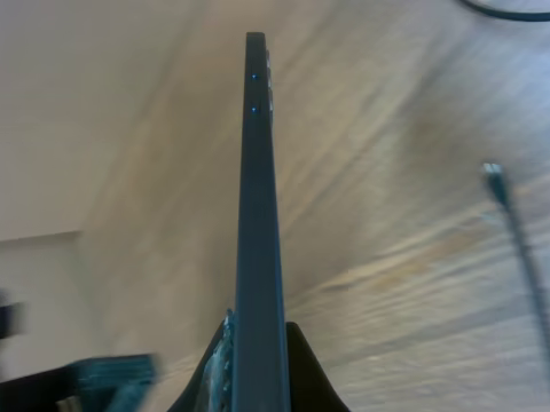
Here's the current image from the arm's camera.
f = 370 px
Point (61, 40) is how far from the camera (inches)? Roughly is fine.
17 in.
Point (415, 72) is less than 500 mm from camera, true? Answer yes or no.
Yes.
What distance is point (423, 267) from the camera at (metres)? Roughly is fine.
0.31 m.
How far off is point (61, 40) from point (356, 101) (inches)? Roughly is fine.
14 in.
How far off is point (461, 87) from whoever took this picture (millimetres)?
270 mm.
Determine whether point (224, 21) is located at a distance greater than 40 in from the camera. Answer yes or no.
No.
